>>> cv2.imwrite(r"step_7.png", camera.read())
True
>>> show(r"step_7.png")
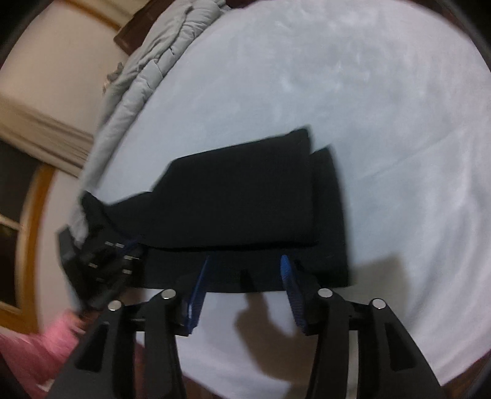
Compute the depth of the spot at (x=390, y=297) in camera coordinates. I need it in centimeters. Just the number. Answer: 9.1
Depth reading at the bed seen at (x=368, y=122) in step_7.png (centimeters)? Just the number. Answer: 13.7
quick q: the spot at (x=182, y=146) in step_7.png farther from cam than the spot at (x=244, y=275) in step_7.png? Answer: yes
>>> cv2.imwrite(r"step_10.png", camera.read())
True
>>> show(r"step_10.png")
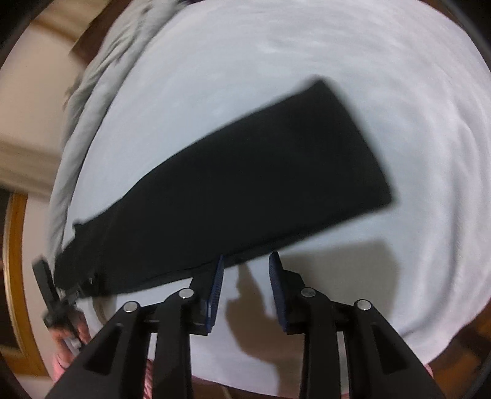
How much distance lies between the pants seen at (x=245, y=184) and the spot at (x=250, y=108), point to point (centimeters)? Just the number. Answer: 9.7
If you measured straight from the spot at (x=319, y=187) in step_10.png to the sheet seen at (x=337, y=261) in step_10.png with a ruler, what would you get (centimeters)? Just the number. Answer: 5.3
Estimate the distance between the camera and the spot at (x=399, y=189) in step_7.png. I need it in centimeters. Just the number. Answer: 10.8
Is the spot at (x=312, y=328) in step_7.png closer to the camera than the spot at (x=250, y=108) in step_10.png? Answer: yes
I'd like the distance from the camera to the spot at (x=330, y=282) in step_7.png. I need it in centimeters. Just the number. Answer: 12.0
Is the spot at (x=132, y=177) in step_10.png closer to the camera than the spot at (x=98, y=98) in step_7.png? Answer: yes
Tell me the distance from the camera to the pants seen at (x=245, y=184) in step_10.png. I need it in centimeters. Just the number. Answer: 15.6
